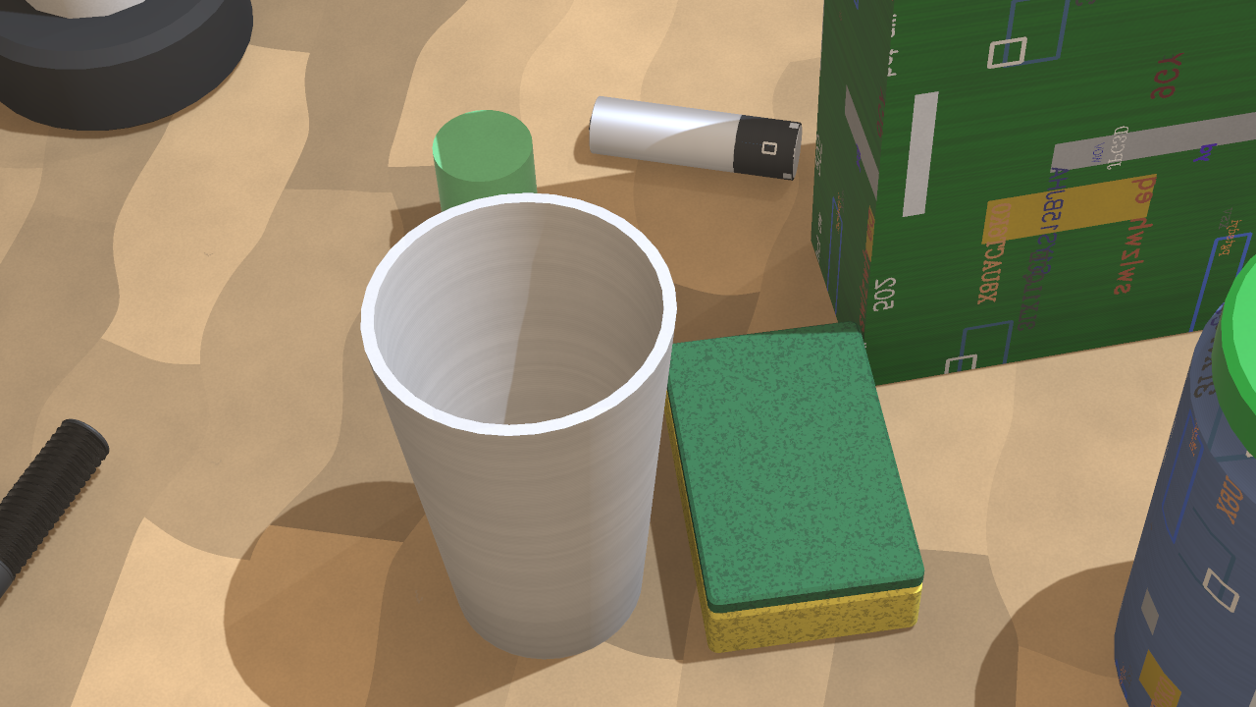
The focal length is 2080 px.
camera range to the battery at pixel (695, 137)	64.5 cm
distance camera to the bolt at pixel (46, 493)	56.5 cm
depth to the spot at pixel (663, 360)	46.8 cm
